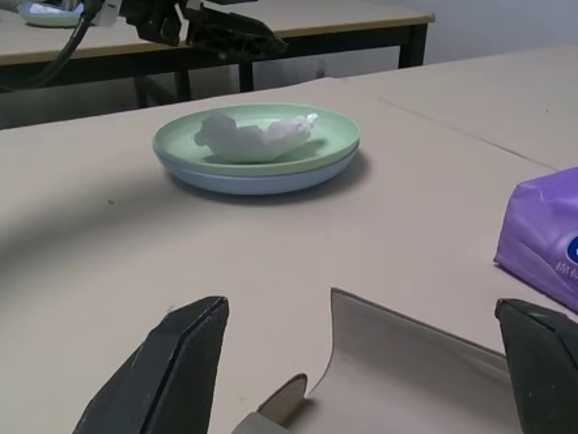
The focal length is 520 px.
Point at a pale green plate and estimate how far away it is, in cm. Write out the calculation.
Location: (182, 130)
Edge pixels: (153, 139), (358, 139)
Span in pixels = 358 − 153 = 205 px
Real span ≈ 18.6 cm
Distance from the camera = focal length × real span / span in pixels = 520 × 18.6 / 205 = 47.2 cm
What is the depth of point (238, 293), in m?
0.322
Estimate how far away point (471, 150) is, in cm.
53.6
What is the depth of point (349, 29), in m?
1.226
